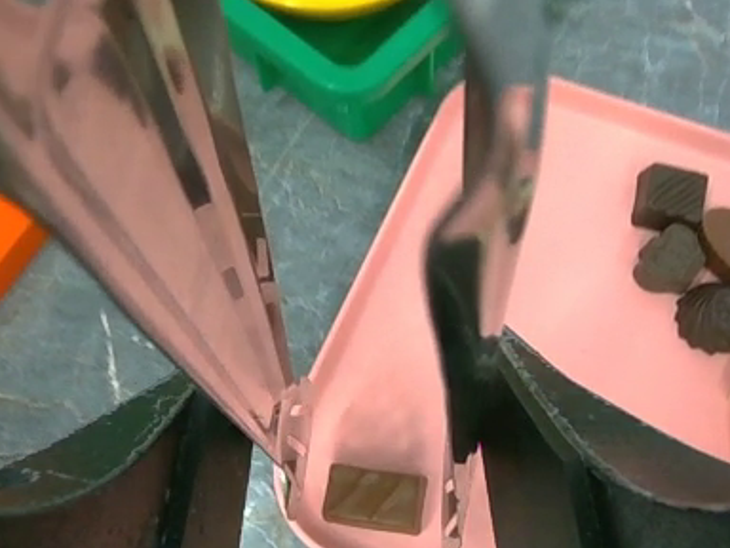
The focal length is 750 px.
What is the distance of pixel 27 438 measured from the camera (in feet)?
0.970

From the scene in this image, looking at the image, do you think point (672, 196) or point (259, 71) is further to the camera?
point (259, 71)

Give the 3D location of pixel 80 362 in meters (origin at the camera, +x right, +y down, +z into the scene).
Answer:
(-0.116, 0.036, 0.307)

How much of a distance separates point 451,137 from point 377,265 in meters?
0.071

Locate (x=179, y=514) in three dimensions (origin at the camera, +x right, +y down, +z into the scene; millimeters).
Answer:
(-22, 28, 89)

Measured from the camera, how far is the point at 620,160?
1.059ft

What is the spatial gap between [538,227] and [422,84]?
83mm

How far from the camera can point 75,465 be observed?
0.260 feet

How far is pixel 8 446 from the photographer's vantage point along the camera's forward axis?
29.6 centimetres

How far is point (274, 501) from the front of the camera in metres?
0.282

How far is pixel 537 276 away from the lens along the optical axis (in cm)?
30.6

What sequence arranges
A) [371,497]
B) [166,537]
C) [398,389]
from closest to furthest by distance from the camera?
[166,537], [371,497], [398,389]

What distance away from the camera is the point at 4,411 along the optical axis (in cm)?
30.1

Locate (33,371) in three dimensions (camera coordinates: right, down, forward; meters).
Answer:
(-0.135, 0.040, 0.307)

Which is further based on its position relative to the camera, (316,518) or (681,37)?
(681,37)

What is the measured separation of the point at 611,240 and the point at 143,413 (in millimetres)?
253

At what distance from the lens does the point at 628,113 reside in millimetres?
325

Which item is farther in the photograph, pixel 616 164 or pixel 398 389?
pixel 616 164

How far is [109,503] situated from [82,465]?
0.40 inches

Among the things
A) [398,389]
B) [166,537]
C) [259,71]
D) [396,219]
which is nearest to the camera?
[166,537]

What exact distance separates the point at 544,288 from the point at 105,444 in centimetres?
24.1

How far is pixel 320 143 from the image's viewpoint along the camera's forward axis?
1.111 ft

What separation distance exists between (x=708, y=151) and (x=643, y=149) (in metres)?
0.027
